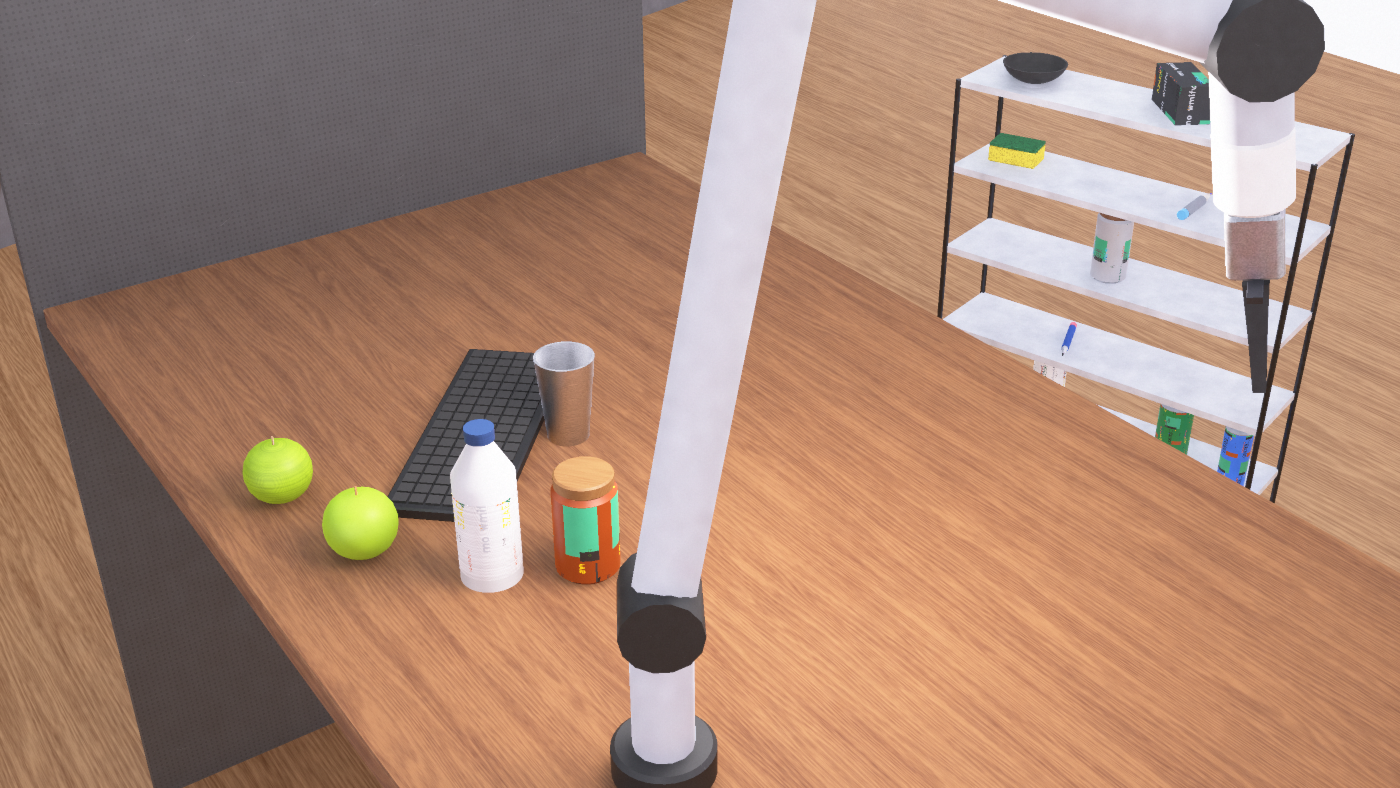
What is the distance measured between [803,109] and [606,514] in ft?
13.012

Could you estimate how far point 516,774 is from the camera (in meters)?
1.359

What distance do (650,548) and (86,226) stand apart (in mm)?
1244

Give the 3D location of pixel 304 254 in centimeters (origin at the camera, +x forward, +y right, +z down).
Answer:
(226.8, -57.4, -20.3)

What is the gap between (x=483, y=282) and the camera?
218.5 cm

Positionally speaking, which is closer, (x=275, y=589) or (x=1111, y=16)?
(x=1111, y=16)

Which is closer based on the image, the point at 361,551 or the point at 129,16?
the point at 361,551

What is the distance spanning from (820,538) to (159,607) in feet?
4.107

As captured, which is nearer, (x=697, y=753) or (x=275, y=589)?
(x=697, y=753)

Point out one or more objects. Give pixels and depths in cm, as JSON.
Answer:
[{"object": "bottle", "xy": [486, 512], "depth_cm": 153.0}, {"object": "jar", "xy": [585, 520], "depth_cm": 154.3}]

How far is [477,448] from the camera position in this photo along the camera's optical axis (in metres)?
1.515

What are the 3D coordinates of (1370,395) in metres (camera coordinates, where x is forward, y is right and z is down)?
(3.670, 1.576, 0.004)

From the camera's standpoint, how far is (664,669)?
1.252 metres

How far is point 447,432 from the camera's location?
181.2 cm

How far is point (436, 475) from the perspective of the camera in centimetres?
173.5

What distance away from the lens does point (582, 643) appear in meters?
1.511

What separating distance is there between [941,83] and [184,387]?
4062 mm

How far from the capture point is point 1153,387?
2.997 meters
